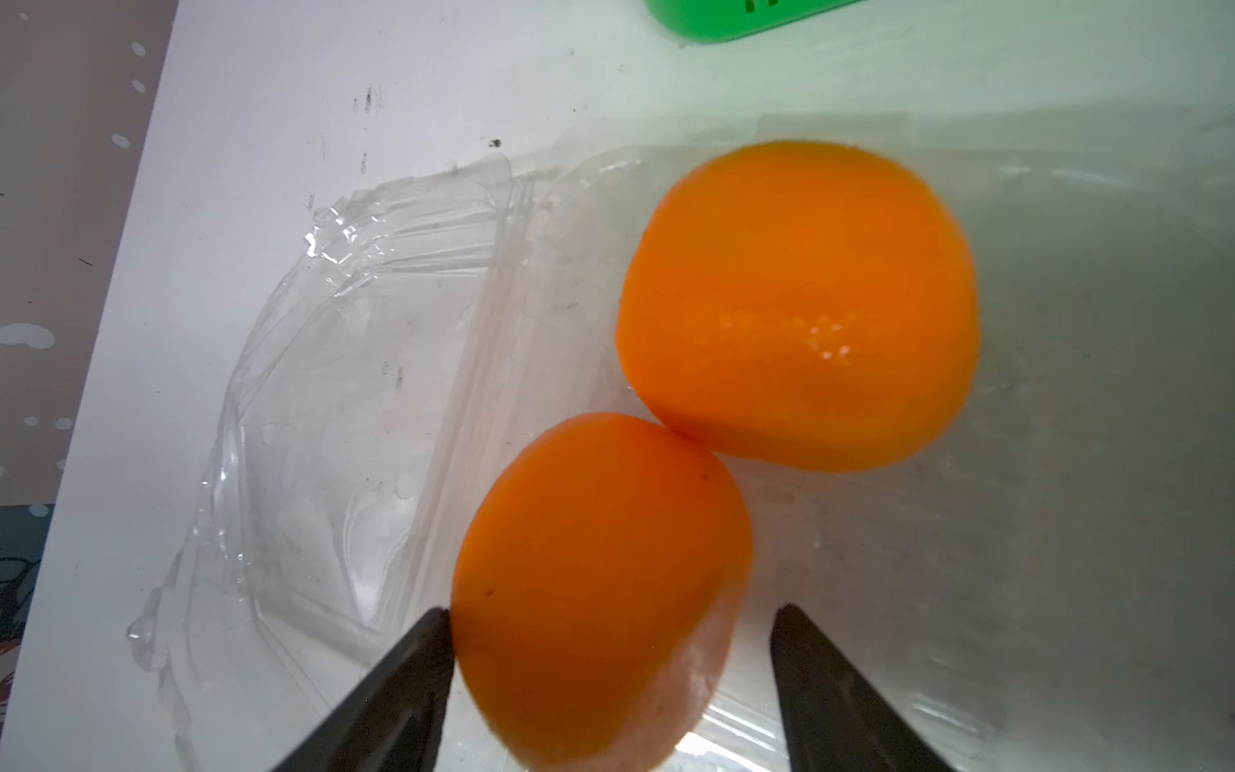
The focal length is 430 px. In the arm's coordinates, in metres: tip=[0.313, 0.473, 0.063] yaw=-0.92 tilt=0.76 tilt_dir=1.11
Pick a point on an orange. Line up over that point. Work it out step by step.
Orange: pixel (606, 599)
Going straight down, the gripper lands at: (617, 627)
Gap right in the picture ≈ 0.005 m, ignoring height (the point only appears left of the landing spot because of the viewpoint)
Gap up in the picture ≈ 0.010 m
Picture right, in the arm's axes = (cos(yaw), sin(yaw)) = (cos(-0.92), sin(-0.92)) = (0.606, -0.796)
Picture up, in the arm's axes = (-sin(yaw), cos(yaw)) = (0.796, 0.606)
Move = gap right × picture right + gap up × picture up = 0.005 × (0.606, -0.796) + 0.010 × (0.796, 0.606) = (0.011, 0.002) m
New position = tip + move = (0.313, 0.473) + (0.011, 0.002) = (0.324, 0.475) m
Distance to move = √(0.011² + 0.002²) = 0.011 m
Already lined up (within 0.02 m)? 0.011 < 0.02, so yes
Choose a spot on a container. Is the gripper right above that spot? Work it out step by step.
Container: pixel (1014, 572)
Going straight down, the gripper lands at: (617, 627)
Gap right in the picture ≈ 0.089 m
Gap up in the picture ≈ 0.009 m
Picture right, in the arm's axes = (cos(yaw), sin(yaw)) = (cos(-0.92), sin(-0.92)) = (0.606, -0.796)
Picture up, in the arm's axes = (-sin(yaw), cos(yaw)) = (0.796, 0.606)
Move = gap right × picture right + gap up × picture up = 0.089 × (0.606, -0.796) + 0.009 × (0.796, 0.606) = (0.061, -0.065) m
New position = tip + move = (0.313, 0.473) + (0.061, -0.065) = (0.374, 0.408) m
Distance to move = √(0.061² + (-0.065)²) = 0.089 m
Lined up (within 0.02 m)? 0.089 ≥ 0.02, so no
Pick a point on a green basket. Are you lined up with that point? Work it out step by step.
Green basket: pixel (722, 25)
Going straight down, the gripper lands at: (617, 627)
Gap right in the picture ≈ 0.024 m
Gap up in the picture ≈ 0.179 m
Picture right, in the arm's axes = (cos(yaw), sin(yaw)) = (cos(-0.92), sin(-0.92)) = (0.606, -0.796)
Picture up, in the arm's axes = (-sin(yaw), cos(yaw)) = (0.796, 0.606)
Move = gap right × picture right + gap up × picture up = 0.024 × (0.606, -0.796) + 0.179 × (0.796, 0.606) = (0.157, 0.089) m
New position = tip + move = (0.313, 0.473) + (0.157, 0.089) = (0.470, 0.562) m
Distance to move = √(0.157² + 0.089²) = 0.180 m
Lined up (within 0.02 m)? 0.180 ≥ 0.02, so no
